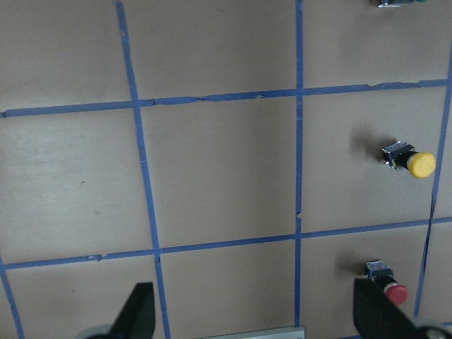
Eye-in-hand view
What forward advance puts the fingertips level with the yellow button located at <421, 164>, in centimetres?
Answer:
30.8 centimetres.
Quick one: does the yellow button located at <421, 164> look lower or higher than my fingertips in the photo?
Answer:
Higher.
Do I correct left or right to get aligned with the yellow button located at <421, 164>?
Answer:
Right.
